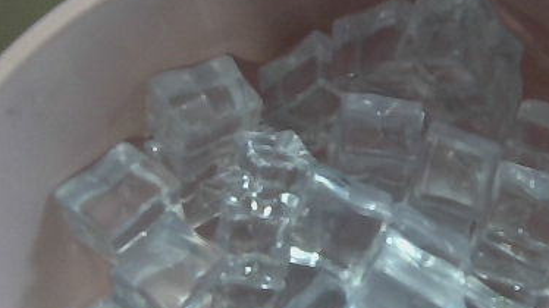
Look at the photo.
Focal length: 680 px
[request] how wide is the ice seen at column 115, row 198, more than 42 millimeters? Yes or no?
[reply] No.
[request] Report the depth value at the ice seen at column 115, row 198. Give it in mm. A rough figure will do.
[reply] Approximately 179 millimeters.
